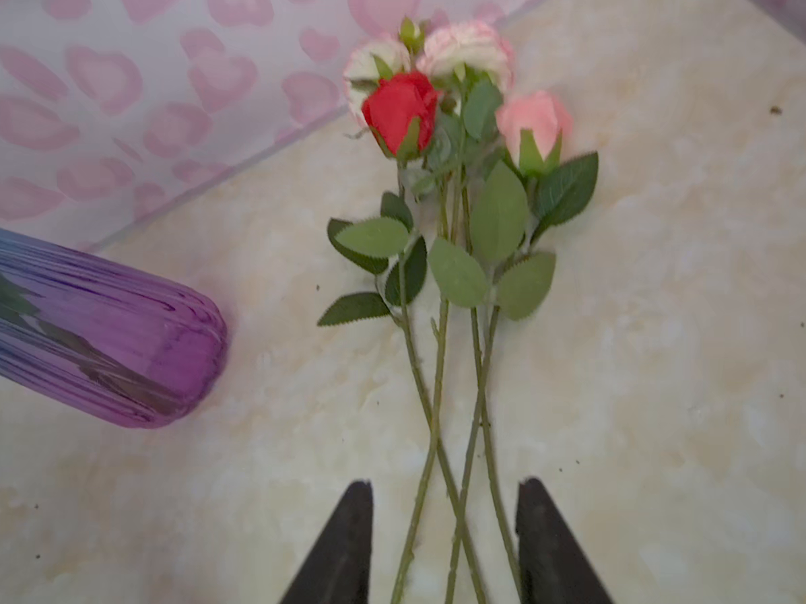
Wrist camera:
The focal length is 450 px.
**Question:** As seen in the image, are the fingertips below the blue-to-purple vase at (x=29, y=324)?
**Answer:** Yes.

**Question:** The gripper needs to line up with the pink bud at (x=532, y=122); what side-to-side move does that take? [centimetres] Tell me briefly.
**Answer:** For the pink bud at (x=532, y=122): 6.9 cm to the right.

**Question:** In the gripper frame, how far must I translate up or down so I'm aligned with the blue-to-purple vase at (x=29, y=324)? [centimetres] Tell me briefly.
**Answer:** Shift 6.8 cm down.

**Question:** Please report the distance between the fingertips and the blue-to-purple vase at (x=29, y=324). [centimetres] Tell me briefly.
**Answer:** 29.4 cm.

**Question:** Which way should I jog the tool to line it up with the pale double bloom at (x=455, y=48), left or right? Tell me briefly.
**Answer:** Hmm, right.

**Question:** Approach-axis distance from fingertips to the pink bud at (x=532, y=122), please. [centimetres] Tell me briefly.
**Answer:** Approximately 25.7 cm.

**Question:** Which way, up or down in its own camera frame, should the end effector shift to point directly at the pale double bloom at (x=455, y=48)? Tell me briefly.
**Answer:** Move up in the image.

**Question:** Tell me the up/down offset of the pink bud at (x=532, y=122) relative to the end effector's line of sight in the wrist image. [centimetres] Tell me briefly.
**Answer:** The pink bud at (x=532, y=122) is 1.9 cm up.

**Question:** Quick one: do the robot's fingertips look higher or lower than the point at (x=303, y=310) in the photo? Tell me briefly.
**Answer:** The robot's fingertips are lower in the photo.

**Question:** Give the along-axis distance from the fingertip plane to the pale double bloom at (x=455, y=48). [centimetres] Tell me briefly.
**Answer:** It's 29.8 cm.

